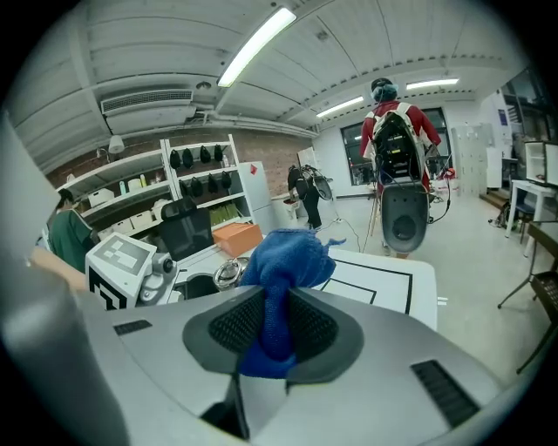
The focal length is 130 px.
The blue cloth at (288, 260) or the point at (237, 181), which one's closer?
blue cloth at (288, 260)
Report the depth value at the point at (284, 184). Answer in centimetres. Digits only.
382
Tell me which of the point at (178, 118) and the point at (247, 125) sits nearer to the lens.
point at (178, 118)
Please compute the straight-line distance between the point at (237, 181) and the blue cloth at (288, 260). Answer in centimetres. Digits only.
231
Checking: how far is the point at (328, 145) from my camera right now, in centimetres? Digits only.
462
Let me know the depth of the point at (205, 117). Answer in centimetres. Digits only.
187
